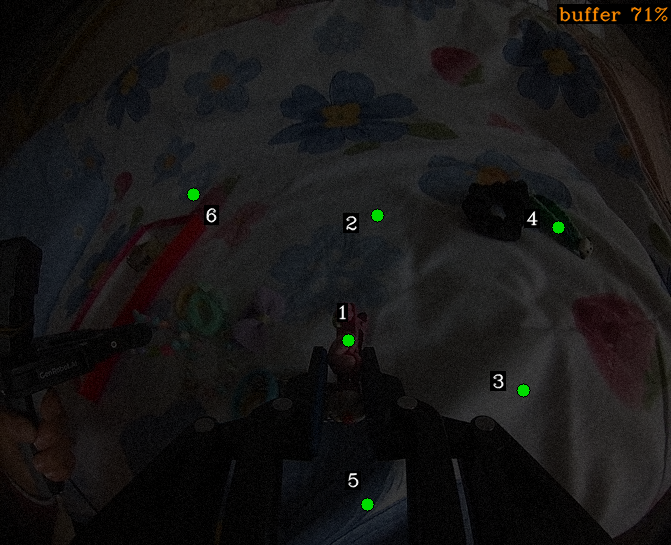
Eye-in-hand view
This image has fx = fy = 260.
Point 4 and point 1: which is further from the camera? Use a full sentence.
Ranking point 4 and point 1 by depth, the farther comes out as point 4.
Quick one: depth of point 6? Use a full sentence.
The z-distance from the camera to point 6 is 42.9 cm.
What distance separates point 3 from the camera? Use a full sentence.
Relative to the camera, point 3 sits at a depth of 10.2 cm.
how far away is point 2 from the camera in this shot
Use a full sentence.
From the look of it, point 2 is 23.1 cm from the camera.
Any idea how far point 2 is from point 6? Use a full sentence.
A string stretched from point 2 to point 6 would measure 39.9 cm.
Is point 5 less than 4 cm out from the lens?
no
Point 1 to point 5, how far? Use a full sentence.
Going straight from point 1 to point 5 covers 8.0 cm.
